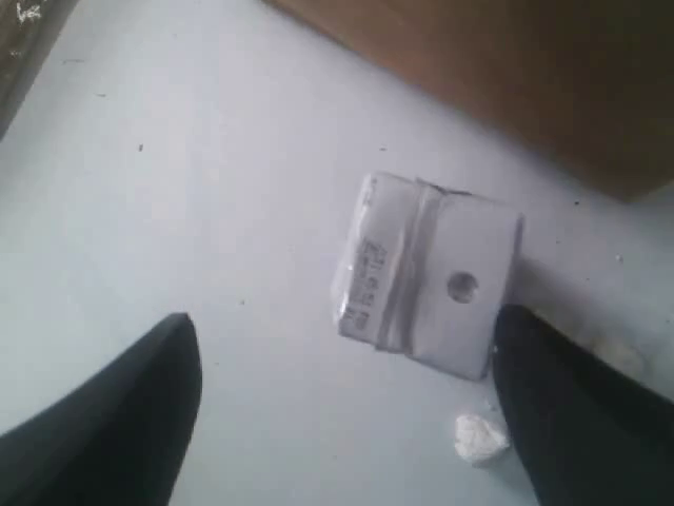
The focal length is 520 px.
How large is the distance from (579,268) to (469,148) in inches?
2.85

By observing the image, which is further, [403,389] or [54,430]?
[403,389]

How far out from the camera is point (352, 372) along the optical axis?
0.786 ft

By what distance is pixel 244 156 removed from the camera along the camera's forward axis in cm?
26.0

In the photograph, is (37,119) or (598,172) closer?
(598,172)

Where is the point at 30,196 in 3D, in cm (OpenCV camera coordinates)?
(-16.2, -1.8, 27.8)

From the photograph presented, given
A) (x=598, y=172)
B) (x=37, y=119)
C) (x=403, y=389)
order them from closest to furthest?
(x=598, y=172) → (x=403, y=389) → (x=37, y=119)

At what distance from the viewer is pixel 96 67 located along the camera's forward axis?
10.99 inches

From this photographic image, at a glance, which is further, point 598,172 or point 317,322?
point 317,322

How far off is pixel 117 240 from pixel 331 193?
11.3cm

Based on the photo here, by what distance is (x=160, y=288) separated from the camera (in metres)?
0.26

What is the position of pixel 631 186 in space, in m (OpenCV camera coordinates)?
(0.110, -0.017, 0.194)

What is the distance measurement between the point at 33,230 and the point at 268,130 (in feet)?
0.45

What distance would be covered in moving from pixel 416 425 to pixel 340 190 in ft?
0.37

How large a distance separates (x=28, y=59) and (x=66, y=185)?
0.07 meters

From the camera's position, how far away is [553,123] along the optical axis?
18.5 centimetres

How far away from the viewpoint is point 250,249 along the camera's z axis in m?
0.25

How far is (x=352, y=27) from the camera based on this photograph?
0.22m

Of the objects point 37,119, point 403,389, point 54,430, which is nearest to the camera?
point 54,430

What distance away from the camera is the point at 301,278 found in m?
0.25

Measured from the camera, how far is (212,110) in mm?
266

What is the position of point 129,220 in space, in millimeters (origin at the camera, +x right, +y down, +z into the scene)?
(-106, -5, 267)

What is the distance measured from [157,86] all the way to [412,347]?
20.6 centimetres
